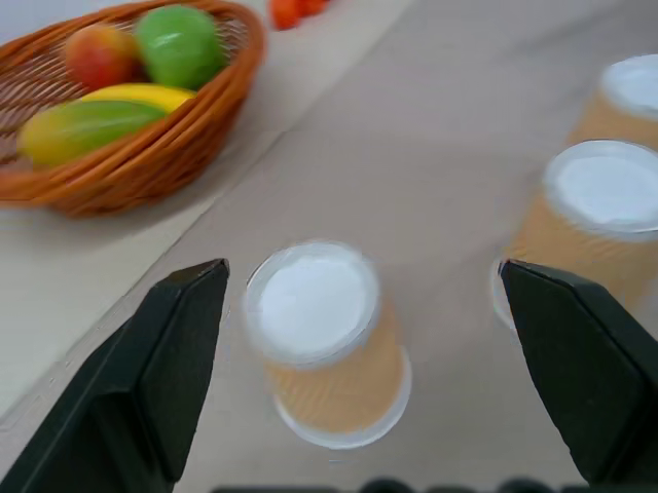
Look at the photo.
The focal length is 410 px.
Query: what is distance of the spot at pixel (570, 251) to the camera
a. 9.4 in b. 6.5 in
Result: b
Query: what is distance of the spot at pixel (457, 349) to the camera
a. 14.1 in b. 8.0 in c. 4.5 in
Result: b
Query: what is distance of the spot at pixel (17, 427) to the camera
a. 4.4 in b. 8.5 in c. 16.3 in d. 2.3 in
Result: b
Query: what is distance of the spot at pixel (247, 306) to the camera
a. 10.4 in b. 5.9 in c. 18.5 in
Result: b
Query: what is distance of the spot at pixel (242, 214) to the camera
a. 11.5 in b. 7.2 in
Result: a
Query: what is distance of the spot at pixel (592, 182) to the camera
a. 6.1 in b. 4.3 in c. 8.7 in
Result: a
